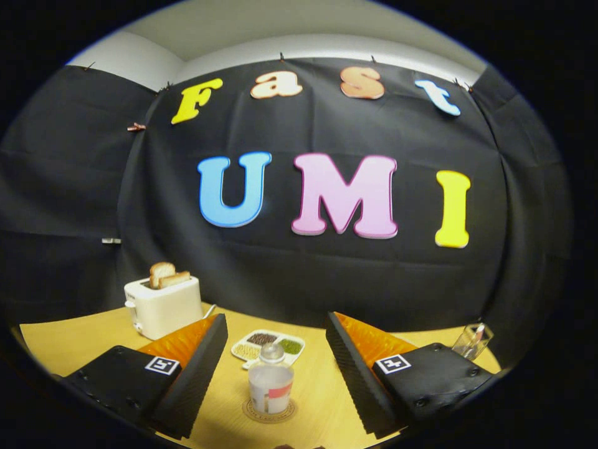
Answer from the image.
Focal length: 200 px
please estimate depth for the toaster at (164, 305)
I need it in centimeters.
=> 36.6
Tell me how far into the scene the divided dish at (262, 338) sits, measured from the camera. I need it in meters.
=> 0.446
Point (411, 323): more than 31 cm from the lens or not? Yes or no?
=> Yes
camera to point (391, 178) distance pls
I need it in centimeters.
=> 62.2
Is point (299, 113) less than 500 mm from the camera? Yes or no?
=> No
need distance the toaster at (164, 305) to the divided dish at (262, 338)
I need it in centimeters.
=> 26.6
